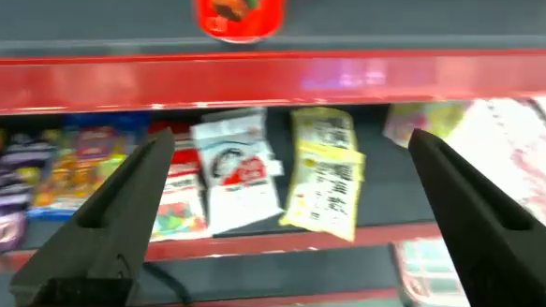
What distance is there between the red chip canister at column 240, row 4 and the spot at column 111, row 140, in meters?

It comes to 0.54m.

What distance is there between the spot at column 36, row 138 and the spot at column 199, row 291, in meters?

It comes to 0.58m.

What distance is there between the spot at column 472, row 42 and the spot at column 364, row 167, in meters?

It comes to 0.45m.

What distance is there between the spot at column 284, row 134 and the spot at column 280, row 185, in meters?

It comes to 0.13m.

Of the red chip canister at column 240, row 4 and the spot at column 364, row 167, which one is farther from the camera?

The spot at column 364, row 167 is farther.

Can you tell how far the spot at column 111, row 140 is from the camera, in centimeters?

It's roughly 63cm from the lens.

